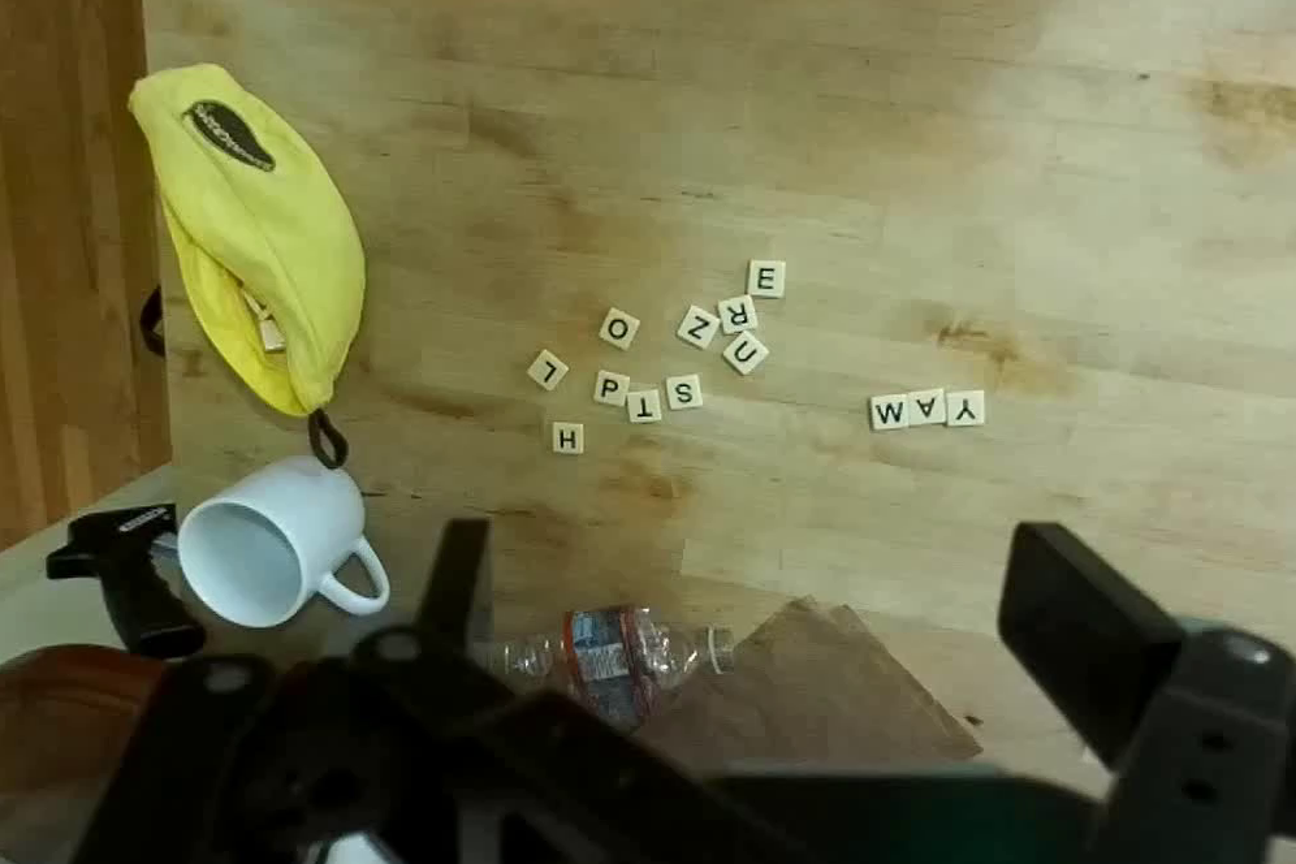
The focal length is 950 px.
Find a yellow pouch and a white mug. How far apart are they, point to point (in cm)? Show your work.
Yellow pouch: pixel (264, 236), depth ≈ 54.1 cm
White mug: pixel (241, 567), depth ≈ 58.1 cm
Gap across the image ≈ 19.5 cm
Depth gap = 58.1 - 54.1 = 4.0 cm
Total distance = sqrt(gap across the image^2 + depth gap^2) = sqrt(19.5^2 + 4.0^2) = 19.9 cm
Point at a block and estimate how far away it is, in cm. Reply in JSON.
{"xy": [744, 353], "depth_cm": 53.0}
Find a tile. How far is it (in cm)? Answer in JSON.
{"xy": [548, 368], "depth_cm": 56.4}
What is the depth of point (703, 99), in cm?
49.4
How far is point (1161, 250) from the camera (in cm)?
46.4
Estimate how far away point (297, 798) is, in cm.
11.2
